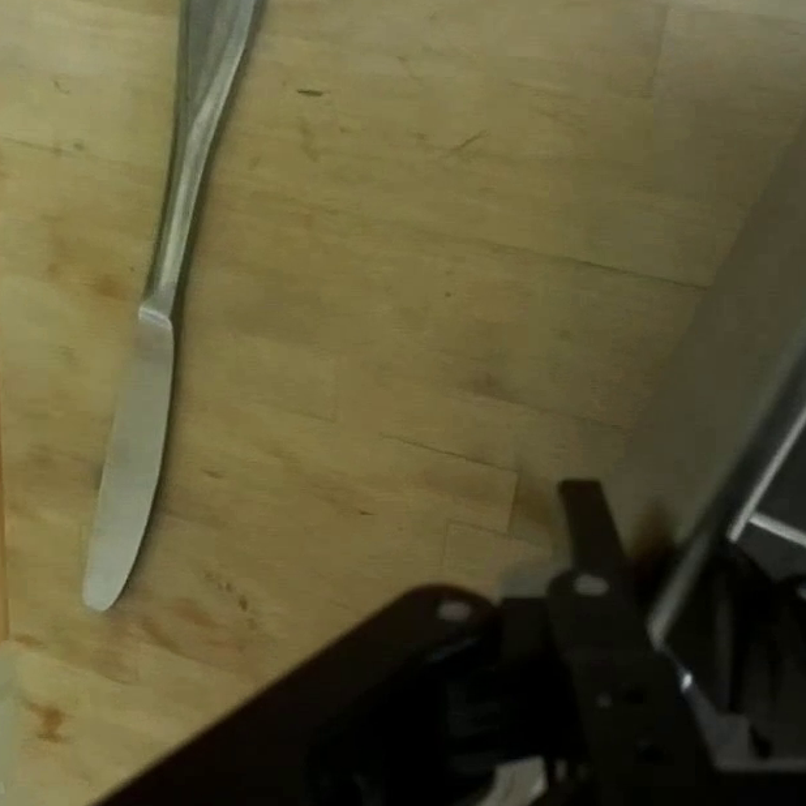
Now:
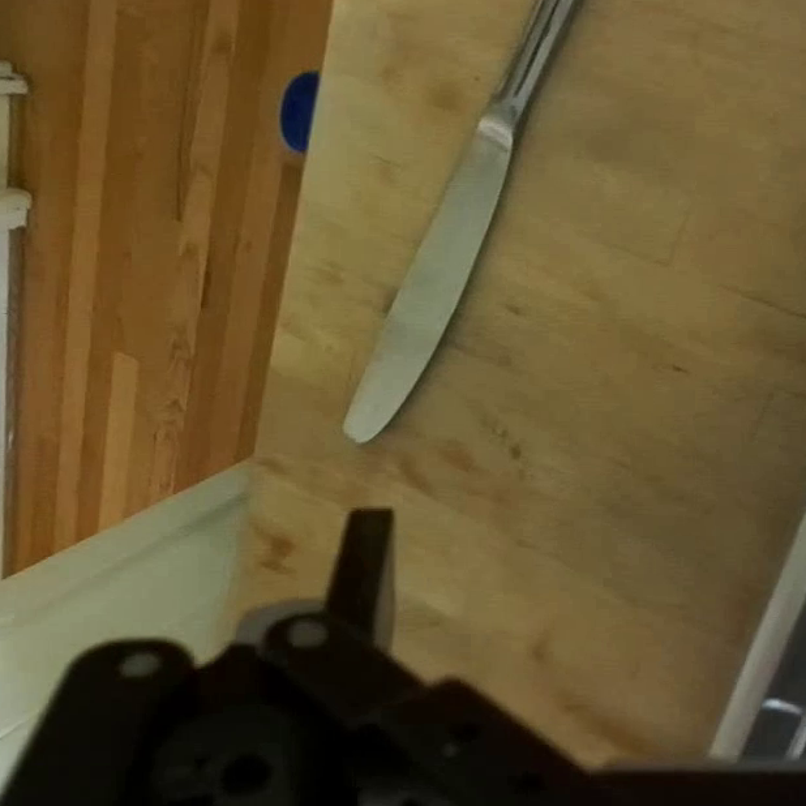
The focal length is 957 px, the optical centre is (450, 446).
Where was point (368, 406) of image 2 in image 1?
[100, 577]
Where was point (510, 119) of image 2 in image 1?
[164, 304]
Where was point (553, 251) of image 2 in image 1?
[232, 417]
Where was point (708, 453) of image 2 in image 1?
[407, 585]
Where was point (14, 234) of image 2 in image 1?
out of view
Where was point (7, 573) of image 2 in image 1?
out of view
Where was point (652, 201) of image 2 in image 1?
[307, 365]
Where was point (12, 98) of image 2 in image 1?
out of view
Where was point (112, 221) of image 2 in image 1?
out of view
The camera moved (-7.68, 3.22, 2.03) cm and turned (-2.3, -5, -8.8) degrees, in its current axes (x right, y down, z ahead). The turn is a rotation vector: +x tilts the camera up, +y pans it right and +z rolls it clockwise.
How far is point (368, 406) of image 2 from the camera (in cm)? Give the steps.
Match in image 1: (100, 577)
Lens distortion: small
Without the rotation = (100, 577) rotated by (2.3, 5, 8.8) degrees = (180, 488)
Parallax in x = 180 - 368 = -188 px
Pixels from centre = 180 - 450 = -270 px
Depth = (focal length × move right - pixels from centre × move ahead) / parallax = (957 × (-7.68) - (-270) × 2.03) / (-188) = (-7349.76 - (-548.1)) / (-188) = -6801.66 / (-188) = 36.2 cm
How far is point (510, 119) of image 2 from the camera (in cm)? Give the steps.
Match in image 1: (164, 304)
Lens distortion: small
Without the rotation = (164, 304) rotated by (2.3, 5, 8.8) degrees = (278, 233)
Parallax in x = 278 - 510 = -232 px
Pixels from centre = 278 - 450 = -172 px
Depth = (focal length × move right - pixels from centre × move ahead) / parallax = (957 × (-7.68) - (-172) × 2.03) / (-232) = (-7349.76 - (-349.16)) / (-232) = -7000.6 / (-232) = 30.2 cm
